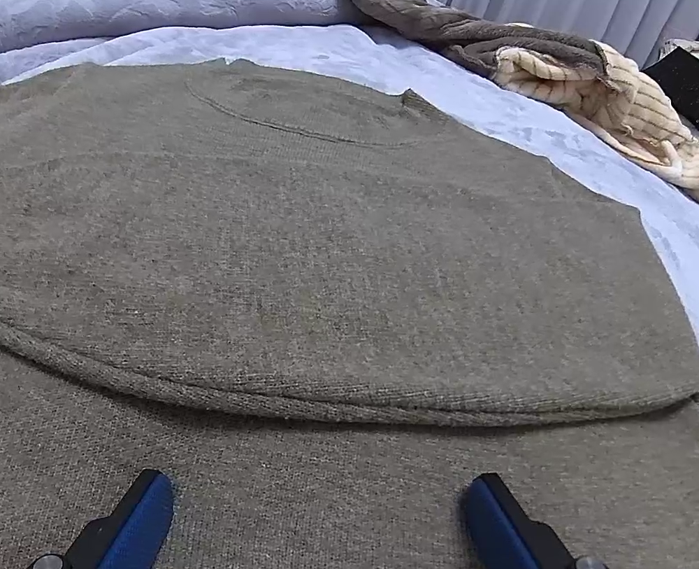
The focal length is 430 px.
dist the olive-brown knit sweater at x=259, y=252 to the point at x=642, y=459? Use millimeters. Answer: 157 millimeters
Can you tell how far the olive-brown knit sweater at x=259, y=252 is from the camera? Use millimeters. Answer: 143 millimeters
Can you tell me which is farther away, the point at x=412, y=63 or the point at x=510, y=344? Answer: the point at x=412, y=63
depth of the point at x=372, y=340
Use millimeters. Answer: 127 millimeters
